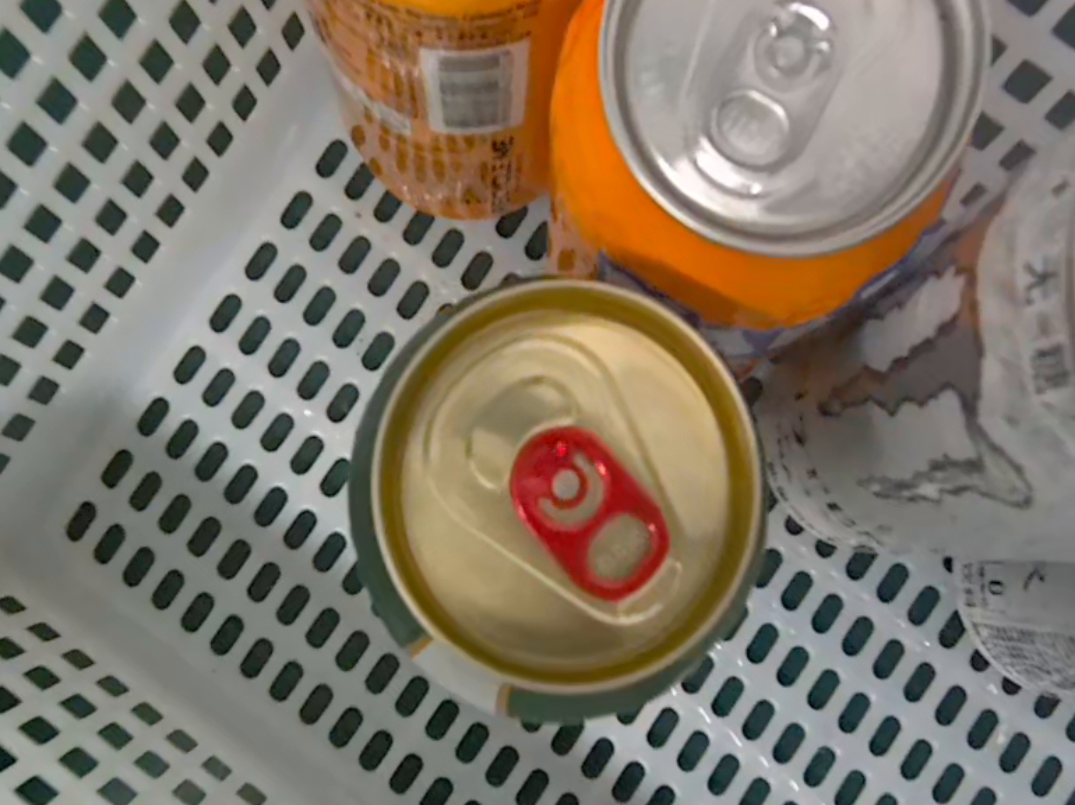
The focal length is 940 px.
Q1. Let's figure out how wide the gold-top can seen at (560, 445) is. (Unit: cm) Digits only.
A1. 5.8

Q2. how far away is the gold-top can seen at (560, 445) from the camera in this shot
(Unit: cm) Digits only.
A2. 13.3

